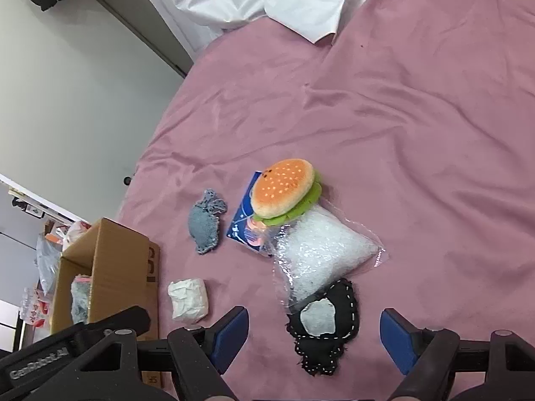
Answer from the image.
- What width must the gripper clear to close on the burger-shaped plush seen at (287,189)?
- 5.7 cm
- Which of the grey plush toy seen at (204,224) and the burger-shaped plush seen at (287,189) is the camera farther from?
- the grey plush toy
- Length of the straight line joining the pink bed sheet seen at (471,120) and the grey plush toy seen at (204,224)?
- 27.9 cm
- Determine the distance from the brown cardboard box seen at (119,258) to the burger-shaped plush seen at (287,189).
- 23.1 cm
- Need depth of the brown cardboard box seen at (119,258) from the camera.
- 32.2 cm
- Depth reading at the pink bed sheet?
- 23.0 cm
